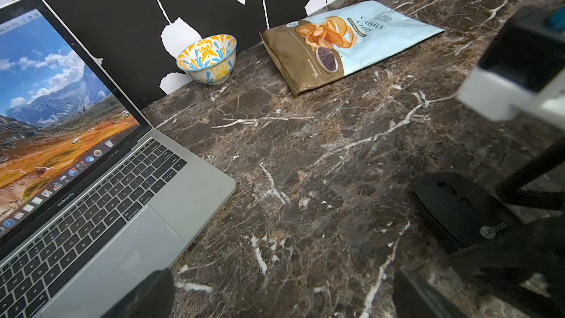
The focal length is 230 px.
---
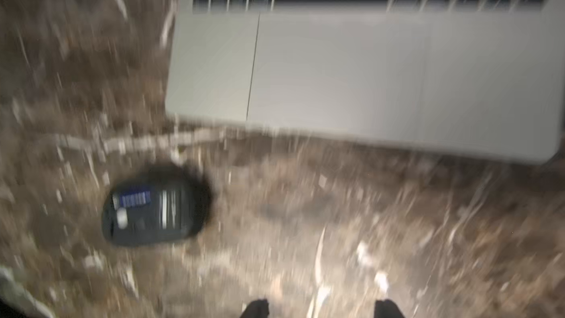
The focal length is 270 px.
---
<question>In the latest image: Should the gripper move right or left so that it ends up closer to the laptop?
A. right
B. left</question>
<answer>A.</answer>
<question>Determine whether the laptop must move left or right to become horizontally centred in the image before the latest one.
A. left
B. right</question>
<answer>B.</answer>
